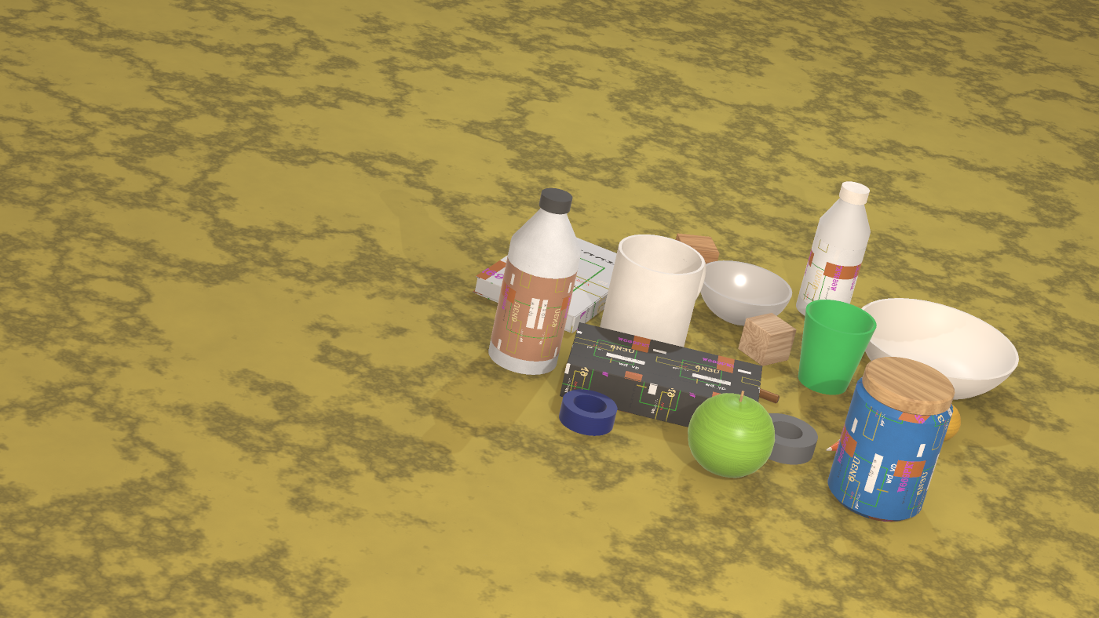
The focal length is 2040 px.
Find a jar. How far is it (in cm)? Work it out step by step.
Position in the image: (892, 439)
Edge pixels: (866, 516), (916, 361)
Size in the image = √((916 − 866)² + (516 − 361)²) = 163 px
Actual size ≈ 14.8 cm
Depth = focal length × actual size / size in the image = 2040 × 14.8 / 163 = 185.2 cm
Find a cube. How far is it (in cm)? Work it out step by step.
Position in the image: (767, 339)
Edge pixels: (760, 364), (774, 314)
Size in the image = √((774 − 760)² + (364 − 314)²) = 52 px
Actual size ≈ 5.5 cm
Depth = focal length × actual size / size in the image = 2040 × 5.5 / 52 = 215.8 cm
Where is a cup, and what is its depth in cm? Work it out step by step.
Position in the image: (833, 344)
Edge pixels: (832, 394), (842, 302)
Size in the image = √((842 − 832)² + (394 − 302)²) = 93 px
Actual size ≈ 9.7 cm
Depth = focal length × actual size / size in the image = 2040 × 9.7 / 93 = 212.8 cm
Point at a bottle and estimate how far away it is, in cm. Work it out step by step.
Position in the image: (837, 249)
Edge pixels: (812, 244), (862, 257)
Size in the image = √((862 − 812)² + (257 − 244)²) = 52 px
Actual size ≈ 5.5 cm
Depth = focal length × actual size / size in the image = 2040 × 5.5 / 52 = 215.8 cm
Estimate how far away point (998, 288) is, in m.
2.379
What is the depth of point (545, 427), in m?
1.894
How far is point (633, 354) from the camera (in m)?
1.977
